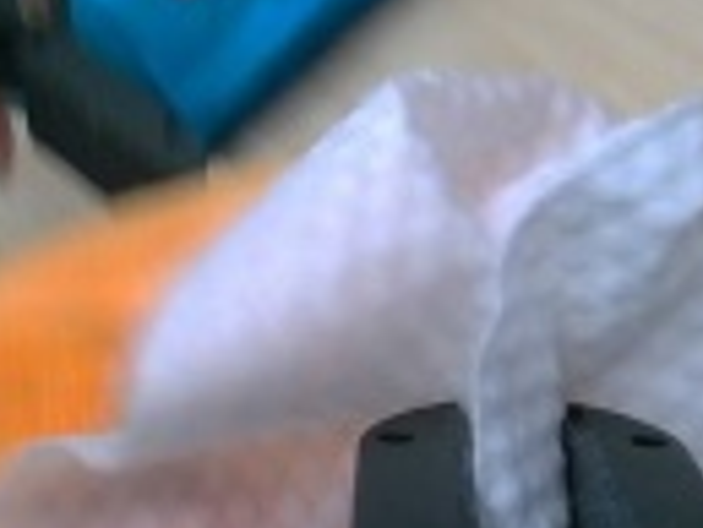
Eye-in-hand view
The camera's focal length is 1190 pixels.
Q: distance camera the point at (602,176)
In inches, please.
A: 4.0 in.
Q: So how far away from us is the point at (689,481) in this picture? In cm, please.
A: 8.4 cm.
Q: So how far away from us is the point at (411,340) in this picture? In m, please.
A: 0.100 m.
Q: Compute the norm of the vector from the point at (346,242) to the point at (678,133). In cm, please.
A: 3.0 cm.
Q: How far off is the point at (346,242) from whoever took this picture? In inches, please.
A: 3.9 in.
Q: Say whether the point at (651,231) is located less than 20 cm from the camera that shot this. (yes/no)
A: Yes.
